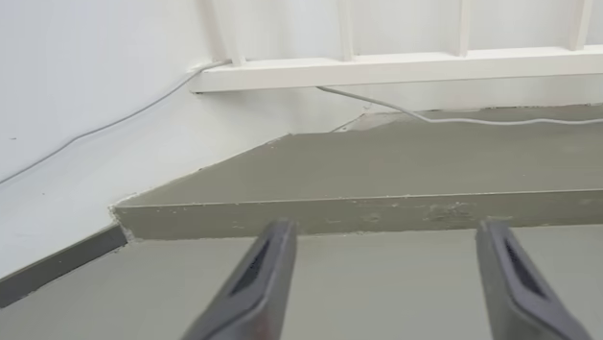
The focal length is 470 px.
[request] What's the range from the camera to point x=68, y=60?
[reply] around 72.7 cm
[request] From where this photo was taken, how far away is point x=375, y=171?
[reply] around 84.6 cm
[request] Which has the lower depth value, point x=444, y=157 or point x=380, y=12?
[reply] point x=444, y=157
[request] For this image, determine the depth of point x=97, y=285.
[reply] around 79.8 cm
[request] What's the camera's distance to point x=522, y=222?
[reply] around 75.6 cm
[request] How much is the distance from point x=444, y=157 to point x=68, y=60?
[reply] around 62.4 cm
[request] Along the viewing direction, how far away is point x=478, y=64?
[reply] around 75.8 cm
